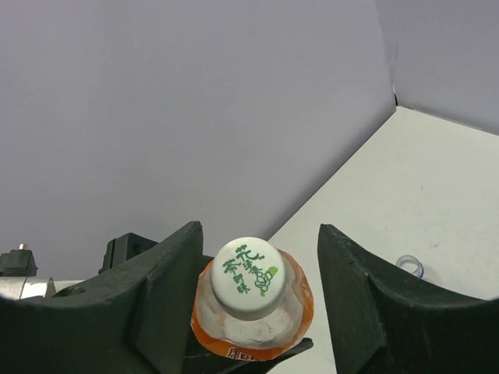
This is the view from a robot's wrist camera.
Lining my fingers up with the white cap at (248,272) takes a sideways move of 4 millimetres left.
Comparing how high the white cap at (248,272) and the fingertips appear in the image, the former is lower.
